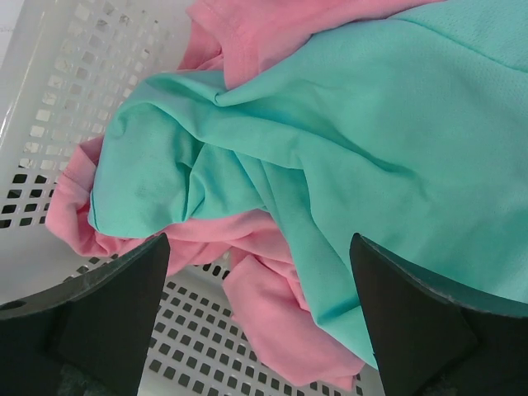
The lateral move that lines the hand up with the teal cloth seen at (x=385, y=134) is 8 cm right.
The remaining forward travel before the fingers are even with the teal cloth is 7 cm.
